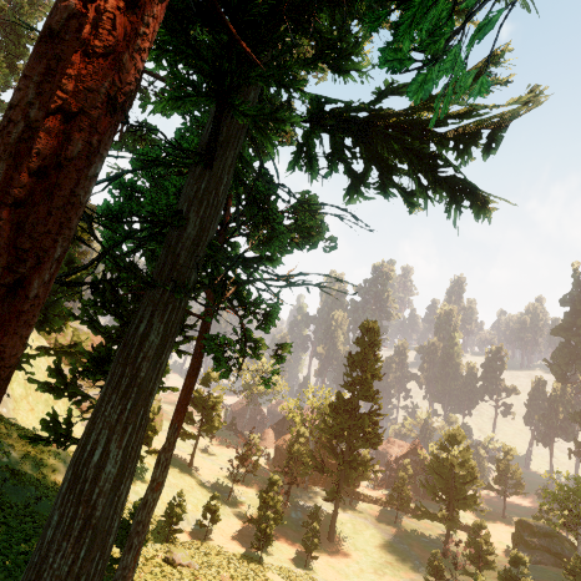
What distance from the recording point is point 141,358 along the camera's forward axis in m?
11.2

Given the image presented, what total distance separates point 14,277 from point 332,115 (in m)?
14.2

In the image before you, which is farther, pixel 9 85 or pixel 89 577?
pixel 9 85

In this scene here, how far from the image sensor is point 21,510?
22416mm

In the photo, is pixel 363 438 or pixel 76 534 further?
pixel 363 438

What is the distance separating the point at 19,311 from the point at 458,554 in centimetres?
4172

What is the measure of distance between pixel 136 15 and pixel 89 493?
11155mm

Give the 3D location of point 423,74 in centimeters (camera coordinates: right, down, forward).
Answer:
(75, -123, 218)

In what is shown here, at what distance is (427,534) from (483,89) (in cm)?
6218

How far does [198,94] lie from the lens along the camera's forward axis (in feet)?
35.6

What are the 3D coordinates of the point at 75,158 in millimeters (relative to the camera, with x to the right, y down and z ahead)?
(-1016, -627, 1881)

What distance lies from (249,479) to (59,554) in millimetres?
50208

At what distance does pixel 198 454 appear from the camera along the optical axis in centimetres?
5948

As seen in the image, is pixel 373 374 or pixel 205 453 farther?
pixel 205 453

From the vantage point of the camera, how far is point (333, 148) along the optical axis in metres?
15.7

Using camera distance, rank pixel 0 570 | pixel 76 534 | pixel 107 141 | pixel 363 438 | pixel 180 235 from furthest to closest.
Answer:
pixel 363 438 > pixel 0 570 > pixel 180 235 > pixel 76 534 > pixel 107 141

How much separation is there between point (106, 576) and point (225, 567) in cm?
1041

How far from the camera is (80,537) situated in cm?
991

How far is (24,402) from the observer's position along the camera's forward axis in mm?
39462

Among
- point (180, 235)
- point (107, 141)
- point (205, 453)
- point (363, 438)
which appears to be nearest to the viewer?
point (107, 141)

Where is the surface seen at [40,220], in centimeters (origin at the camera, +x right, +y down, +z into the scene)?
(-115, -33, 185)

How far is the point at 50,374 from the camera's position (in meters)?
23.3

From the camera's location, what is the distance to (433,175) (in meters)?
15.5
